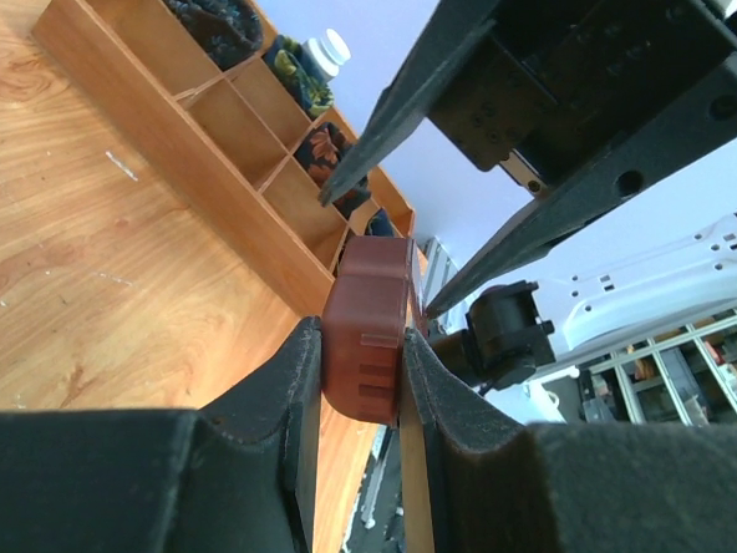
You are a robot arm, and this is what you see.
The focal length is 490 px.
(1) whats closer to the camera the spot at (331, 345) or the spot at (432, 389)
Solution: When the spot at (331, 345) and the spot at (432, 389) are compared by distance to the camera, the closer is the spot at (432, 389).
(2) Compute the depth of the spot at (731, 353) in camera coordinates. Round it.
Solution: The spot at (731, 353) lies at roughly 439 centimeters from the camera.
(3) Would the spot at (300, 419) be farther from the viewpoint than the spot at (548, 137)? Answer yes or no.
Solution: no
